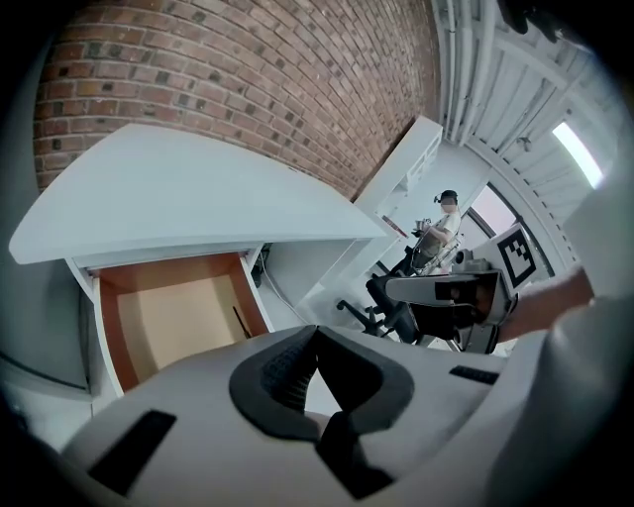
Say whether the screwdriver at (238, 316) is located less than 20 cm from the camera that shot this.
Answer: No
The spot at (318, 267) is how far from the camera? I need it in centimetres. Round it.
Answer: Somewhere near 87 cm.
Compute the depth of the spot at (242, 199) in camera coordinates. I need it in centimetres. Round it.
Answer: Its depth is about 24 cm.
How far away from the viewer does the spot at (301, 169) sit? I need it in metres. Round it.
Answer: I'd estimate 0.90 m.
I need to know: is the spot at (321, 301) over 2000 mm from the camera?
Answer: No
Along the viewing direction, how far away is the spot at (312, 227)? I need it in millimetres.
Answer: 312 mm or so.
